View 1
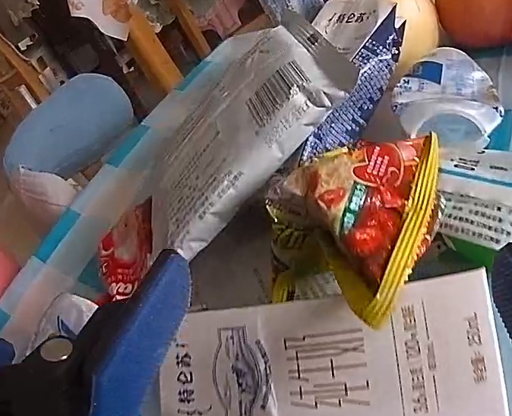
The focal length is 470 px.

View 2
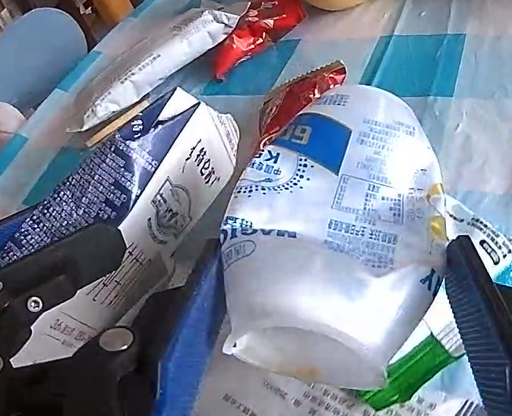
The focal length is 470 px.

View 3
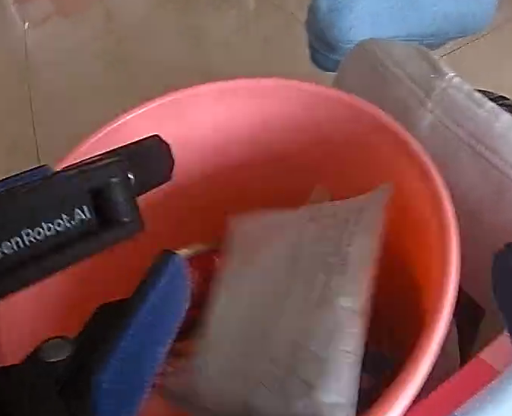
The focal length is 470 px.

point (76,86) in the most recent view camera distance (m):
1.26
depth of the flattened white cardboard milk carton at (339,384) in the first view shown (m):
0.15
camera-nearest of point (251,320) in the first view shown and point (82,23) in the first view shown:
point (251,320) in the first view shown
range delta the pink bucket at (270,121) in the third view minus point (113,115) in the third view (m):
-0.88
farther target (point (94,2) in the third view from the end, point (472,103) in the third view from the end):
point (94,2) in the third view from the end
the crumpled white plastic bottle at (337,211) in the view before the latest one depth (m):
0.12
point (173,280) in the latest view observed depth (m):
0.11
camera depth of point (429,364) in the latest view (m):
0.14
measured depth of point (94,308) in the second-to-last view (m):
0.18
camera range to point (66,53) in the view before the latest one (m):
0.73
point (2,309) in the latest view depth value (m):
0.19
